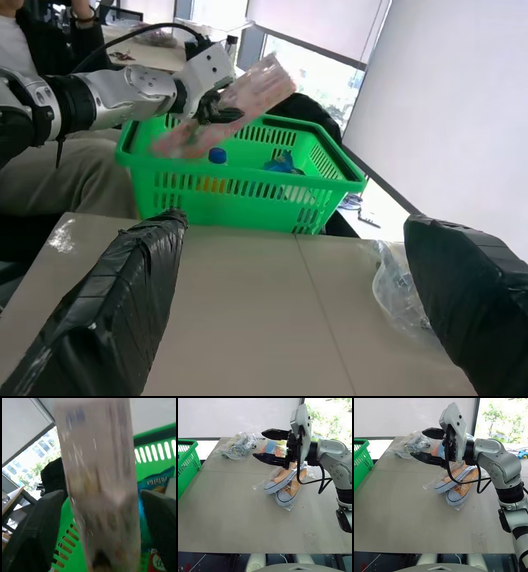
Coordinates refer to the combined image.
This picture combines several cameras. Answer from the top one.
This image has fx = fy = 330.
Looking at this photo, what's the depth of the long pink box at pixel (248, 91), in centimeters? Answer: About 50 centimeters.
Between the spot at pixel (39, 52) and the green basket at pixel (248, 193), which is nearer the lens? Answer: The green basket at pixel (248, 193).
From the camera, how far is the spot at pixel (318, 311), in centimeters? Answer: About 45 centimeters.
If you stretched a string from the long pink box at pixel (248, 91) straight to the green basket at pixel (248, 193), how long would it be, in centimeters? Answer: About 16 centimeters.
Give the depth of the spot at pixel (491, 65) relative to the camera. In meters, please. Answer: About 0.73 meters.
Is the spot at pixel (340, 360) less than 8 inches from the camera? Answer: Nope.
